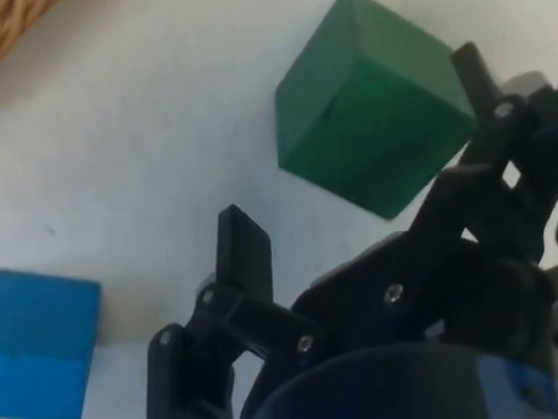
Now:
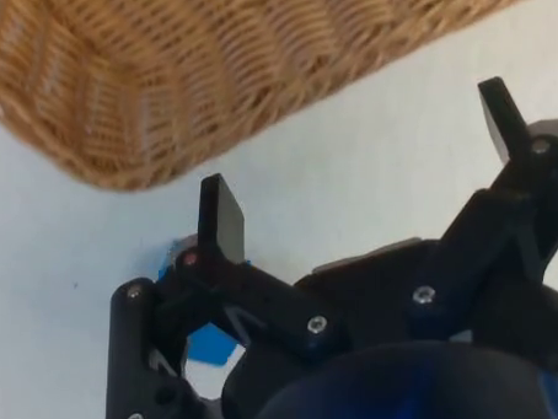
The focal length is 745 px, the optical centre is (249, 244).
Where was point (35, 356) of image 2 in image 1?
out of view
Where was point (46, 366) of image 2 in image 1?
out of view
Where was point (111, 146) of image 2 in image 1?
out of view
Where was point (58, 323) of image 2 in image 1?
out of view
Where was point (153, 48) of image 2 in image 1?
out of view
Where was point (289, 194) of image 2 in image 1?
[109, 193]
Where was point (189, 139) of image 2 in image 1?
out of view
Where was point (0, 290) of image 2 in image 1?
out of view
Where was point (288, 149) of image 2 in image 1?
[80, 134]
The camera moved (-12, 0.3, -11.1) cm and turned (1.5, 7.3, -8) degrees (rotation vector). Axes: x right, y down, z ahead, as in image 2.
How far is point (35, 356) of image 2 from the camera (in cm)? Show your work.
Same point in image 1: out of view, so can't triangulate
Depth by eye ≈ 51.4 cm
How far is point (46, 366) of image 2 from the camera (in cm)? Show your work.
Same point in image 1: out of view, so can't triangulate
Depth by eye ≈ 52.1 cm
